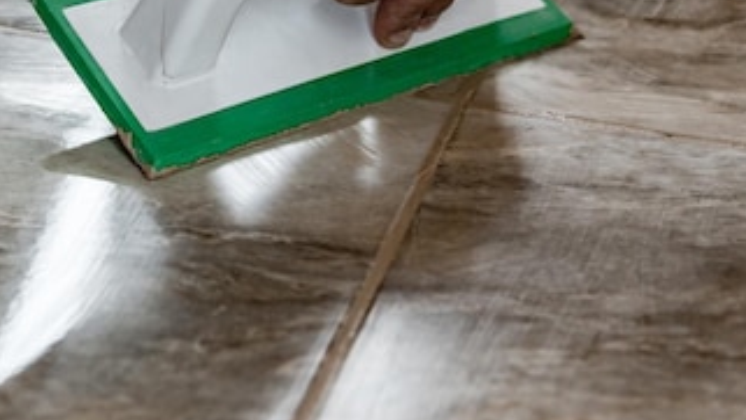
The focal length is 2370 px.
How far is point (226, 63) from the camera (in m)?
1.064
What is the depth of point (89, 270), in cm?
97.6
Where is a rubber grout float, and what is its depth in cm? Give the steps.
Location: (266, 38)
Edges: (66, 52), (568, 19)
Apparent size = sqrt((568 - 66)^2 + (52 - 19)^2) = 503 px
True size: about 22.6 cm
Distance from the camera = focal length * true size / apparent size = 2370 * 22.6 / 503 = 106.5 cm
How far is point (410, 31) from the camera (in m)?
1.085
